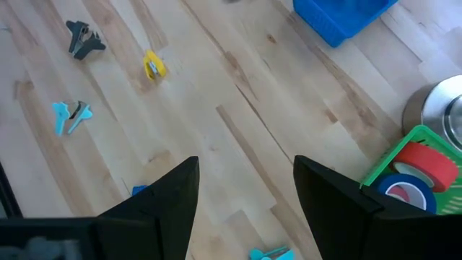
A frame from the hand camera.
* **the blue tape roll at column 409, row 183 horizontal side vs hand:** right
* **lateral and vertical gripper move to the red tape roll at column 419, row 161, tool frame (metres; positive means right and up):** (0.193, -0.064)
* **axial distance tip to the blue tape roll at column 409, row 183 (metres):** 0.122
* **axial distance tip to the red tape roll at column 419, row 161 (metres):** 0.127
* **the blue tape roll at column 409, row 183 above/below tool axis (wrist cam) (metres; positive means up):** -0.089
